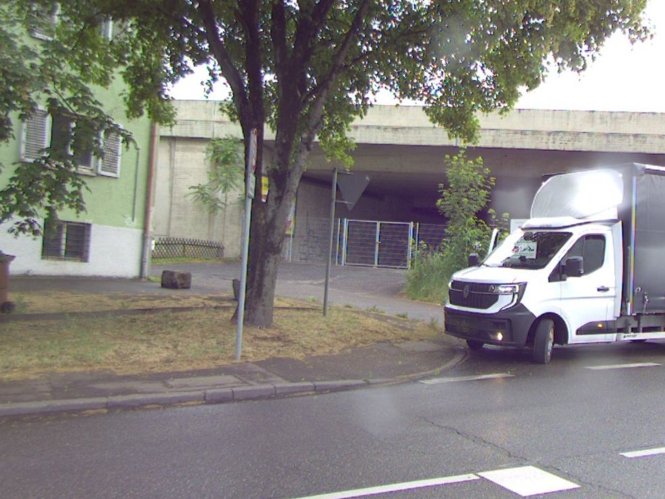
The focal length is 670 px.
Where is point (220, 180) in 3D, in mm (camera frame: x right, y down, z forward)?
(-5001, -3029, 30860)

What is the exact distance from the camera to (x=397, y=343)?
11.1 metres

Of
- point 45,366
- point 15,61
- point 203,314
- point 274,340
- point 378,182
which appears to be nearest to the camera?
point 15,61

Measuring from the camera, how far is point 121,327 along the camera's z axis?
10735mm

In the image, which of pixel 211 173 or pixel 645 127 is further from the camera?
pixel 211 173

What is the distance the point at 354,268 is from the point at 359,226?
1553 cm

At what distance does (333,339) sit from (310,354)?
1269 millimetres

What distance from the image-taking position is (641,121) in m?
28.1

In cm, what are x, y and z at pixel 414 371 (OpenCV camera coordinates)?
(115, 163, 915)

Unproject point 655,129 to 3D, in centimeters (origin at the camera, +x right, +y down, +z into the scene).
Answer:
(1407, -502, 2799)

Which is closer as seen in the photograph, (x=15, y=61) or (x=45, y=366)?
(x=15, y=61)

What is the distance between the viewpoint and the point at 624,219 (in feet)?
35.8

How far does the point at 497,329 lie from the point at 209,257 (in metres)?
20.3

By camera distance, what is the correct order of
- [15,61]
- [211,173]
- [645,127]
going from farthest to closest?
[211,173] > [645,127] > [15,61]

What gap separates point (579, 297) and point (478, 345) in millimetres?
1994

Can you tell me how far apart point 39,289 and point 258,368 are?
6893 millimetres

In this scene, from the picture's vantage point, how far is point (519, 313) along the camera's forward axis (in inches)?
402

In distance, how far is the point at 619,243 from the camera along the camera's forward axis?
433 inches

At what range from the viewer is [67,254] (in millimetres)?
17516

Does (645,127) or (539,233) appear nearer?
(539,233)

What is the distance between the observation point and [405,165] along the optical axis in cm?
3321

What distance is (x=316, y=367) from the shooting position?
8.93 meters

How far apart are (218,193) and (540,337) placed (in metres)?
24.6
